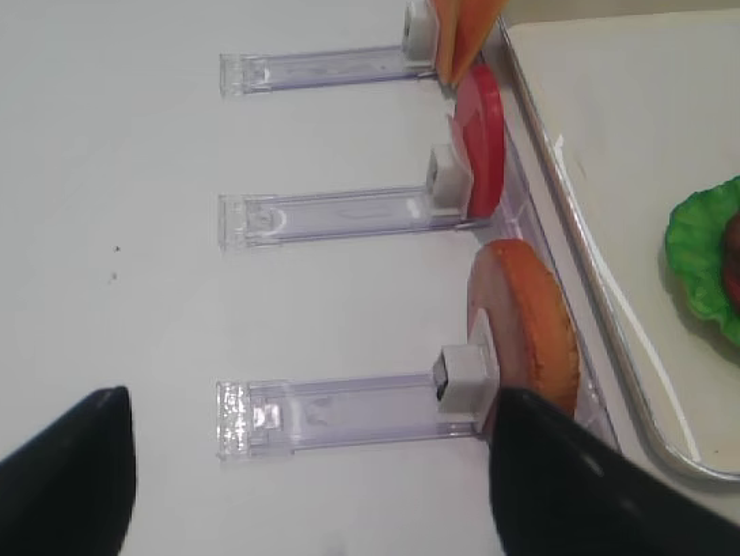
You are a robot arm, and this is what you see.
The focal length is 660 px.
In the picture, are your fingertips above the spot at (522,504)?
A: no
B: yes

B

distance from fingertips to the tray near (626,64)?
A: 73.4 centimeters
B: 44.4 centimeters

B

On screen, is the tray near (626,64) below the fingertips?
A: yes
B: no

B

